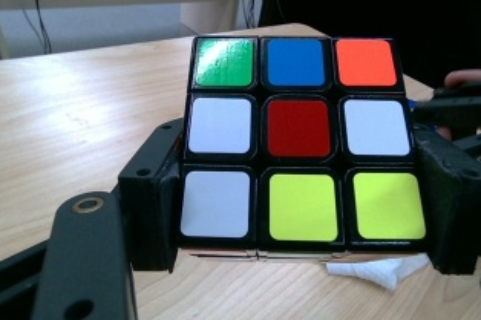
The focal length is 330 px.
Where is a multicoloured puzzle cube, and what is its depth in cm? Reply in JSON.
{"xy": [296, 140], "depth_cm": 8.4}
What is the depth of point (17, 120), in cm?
30.6
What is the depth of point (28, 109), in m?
0.32
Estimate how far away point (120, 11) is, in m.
2.15
